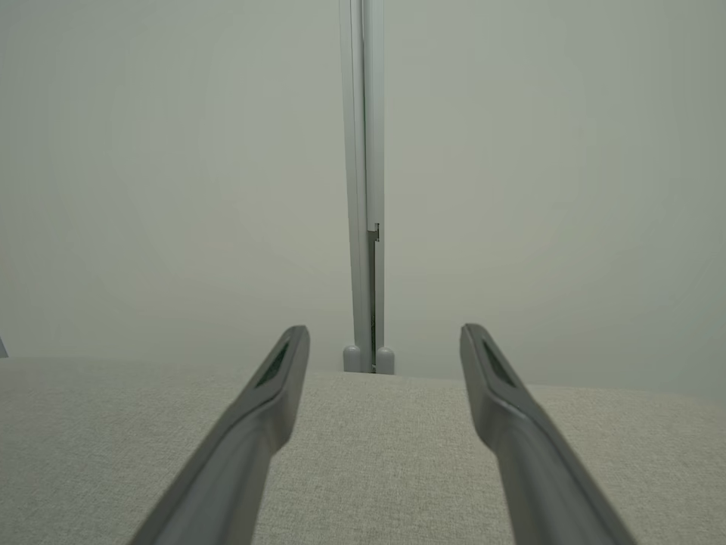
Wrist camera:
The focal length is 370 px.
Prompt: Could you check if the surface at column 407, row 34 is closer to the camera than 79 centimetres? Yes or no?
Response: Yes

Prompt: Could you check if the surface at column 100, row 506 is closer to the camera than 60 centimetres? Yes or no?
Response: Yes

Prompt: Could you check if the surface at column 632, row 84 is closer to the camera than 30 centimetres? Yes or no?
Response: No

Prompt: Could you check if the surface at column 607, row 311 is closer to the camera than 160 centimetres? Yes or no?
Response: Yes

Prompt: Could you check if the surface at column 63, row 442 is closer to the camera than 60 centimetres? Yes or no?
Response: Yes

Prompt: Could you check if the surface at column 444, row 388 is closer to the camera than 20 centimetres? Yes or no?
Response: No

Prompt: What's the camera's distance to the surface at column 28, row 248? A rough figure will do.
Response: 87 centimetres

